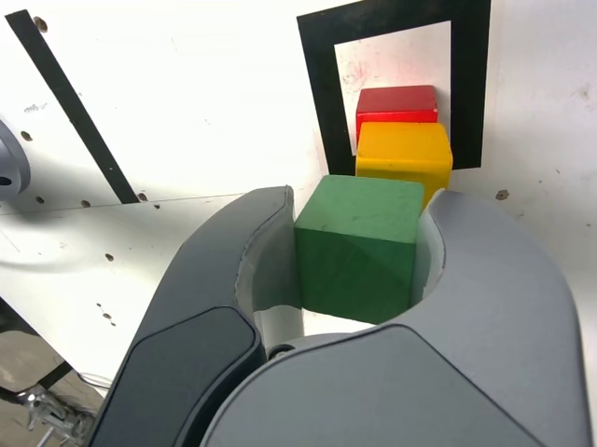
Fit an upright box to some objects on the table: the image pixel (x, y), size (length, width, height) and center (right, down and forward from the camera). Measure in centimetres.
red cube: [415, 103], [3.9, 1.1, 4.1], [5.3, -6.6, 19.7] cm

